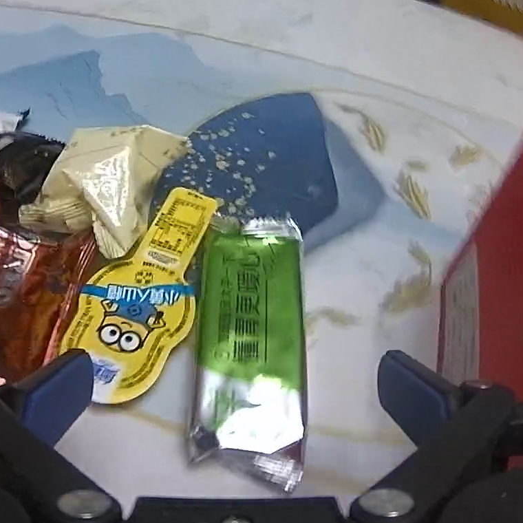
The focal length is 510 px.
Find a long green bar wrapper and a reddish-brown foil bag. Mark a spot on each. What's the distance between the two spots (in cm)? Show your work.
Long green bar wrapper: pixel (250, 385), depth ≈ 19.8 cm
Reddish-brown foil bag: pixel (25, 279), depth ≈ 19.1 cm
Offset in the image plane ≈ 9.8 cm
Depth offset = 19.8 − 19.1 = 0.7 cm
Distance = √(offset in the image plane² + depth offset²) = √(9.8² + 0.7²) = 9.8 cm
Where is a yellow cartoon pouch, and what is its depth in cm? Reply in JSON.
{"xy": [135, 313], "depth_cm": 22.3}
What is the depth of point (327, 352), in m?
0.23
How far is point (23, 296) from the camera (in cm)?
19.0
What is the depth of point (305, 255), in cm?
26.5
